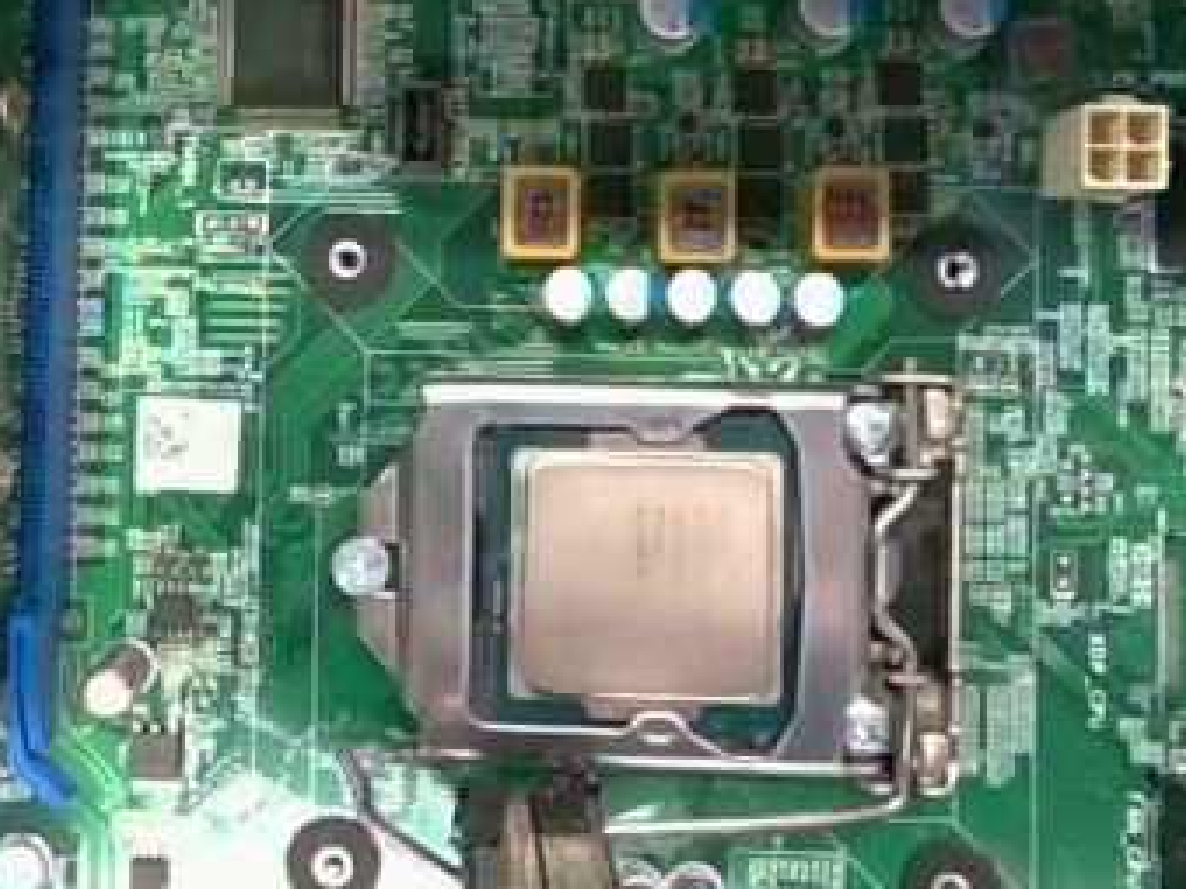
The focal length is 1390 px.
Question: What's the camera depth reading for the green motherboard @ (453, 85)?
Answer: About 175 millimeters.

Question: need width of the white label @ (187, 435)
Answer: 13 millimeters

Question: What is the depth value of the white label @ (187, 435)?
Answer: The depth is 174 millimeters.

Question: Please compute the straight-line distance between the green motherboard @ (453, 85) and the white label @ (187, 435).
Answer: Just about 55 millimeters.

